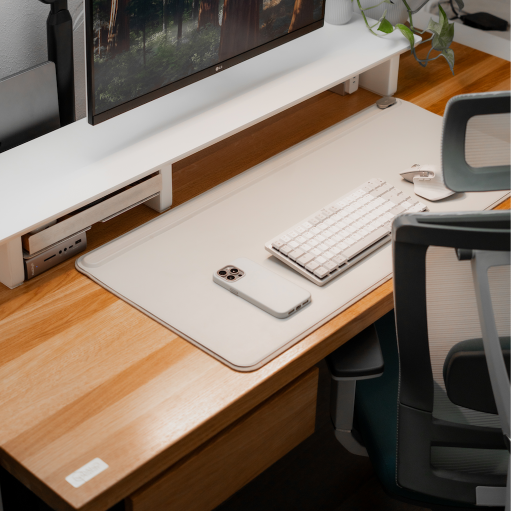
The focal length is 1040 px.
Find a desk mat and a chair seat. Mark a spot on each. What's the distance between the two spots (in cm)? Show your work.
Desk mat: pixel (257, 217), depth ≈ 178.2 cm
Chair seat: pixel (385, 421), depth ≈ 167.5 cm
Difference across the image ≈ 39.2 cm
Depth difference = 178.2 - 167.5 = 10.7 cm
Distance = √(difference across the image² + depth difference²) = √(39.2² + 10.7²) = 40.6 cm
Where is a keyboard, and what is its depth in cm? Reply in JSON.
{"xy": [343, 230], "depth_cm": 172.4}
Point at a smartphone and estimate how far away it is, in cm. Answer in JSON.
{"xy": [262, 288], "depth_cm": 161.9}
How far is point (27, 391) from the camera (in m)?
1.482
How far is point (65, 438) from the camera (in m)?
1.419
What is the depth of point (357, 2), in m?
2.166
